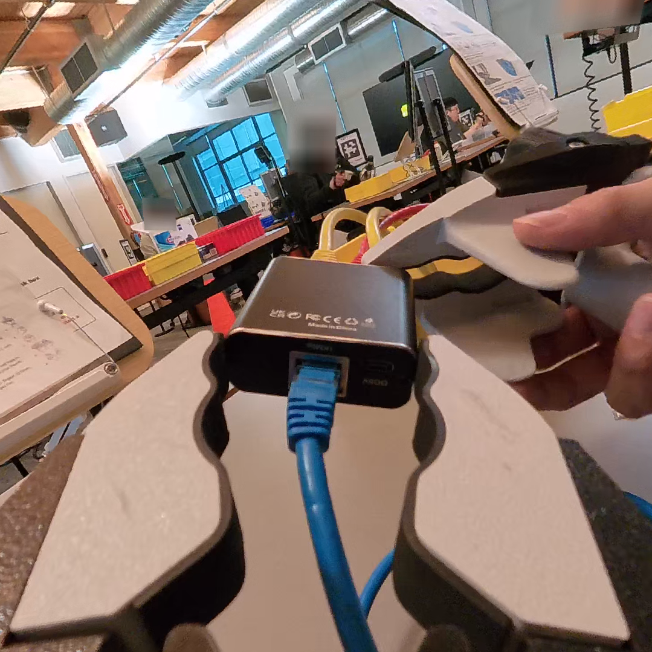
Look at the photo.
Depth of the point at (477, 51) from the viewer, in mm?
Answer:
1193mm
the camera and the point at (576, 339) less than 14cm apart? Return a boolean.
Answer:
False
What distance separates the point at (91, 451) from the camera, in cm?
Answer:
8.4cm
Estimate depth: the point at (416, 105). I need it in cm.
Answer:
238.7cm
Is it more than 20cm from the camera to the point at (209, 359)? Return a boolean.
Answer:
False
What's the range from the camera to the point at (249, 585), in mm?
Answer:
259mm
